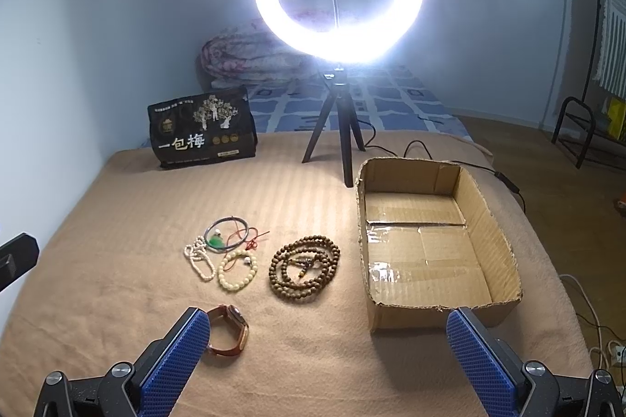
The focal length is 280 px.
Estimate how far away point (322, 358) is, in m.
0.27
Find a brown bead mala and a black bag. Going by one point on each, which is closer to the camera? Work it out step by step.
Brown bead mala: pixel (322, 252), depth ≈ 36.1 cm
Black bag: pixel (213, 126), depth ≈ 52.8 cm
Compare the depths: 36.1 < 52.8
Closer to the camera: brown bead mala
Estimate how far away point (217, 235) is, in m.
0.40
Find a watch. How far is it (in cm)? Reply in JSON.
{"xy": [231, 314], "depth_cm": 28.6}
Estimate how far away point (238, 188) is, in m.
0.49
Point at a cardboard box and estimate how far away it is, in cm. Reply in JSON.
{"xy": [434, 250], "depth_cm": 36.1}
